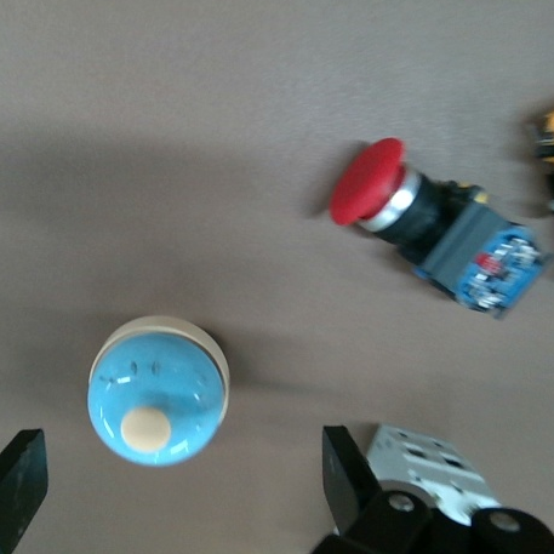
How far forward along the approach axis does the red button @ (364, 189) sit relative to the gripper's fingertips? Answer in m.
That'd be 0.016 m.
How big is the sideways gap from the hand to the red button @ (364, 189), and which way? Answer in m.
From here, 0.065 m to the right.
